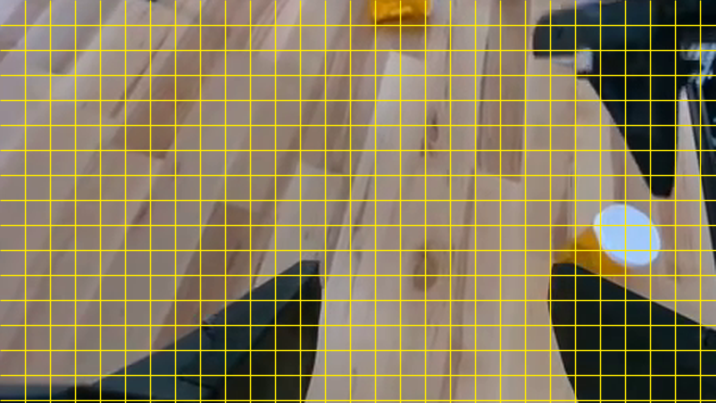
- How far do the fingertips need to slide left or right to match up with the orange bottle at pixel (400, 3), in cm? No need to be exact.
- 1 cm left
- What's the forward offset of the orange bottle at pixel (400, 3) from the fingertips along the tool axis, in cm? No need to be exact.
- approximately 42 cm
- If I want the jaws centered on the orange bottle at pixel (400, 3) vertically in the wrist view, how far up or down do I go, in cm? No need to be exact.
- 6 cm up
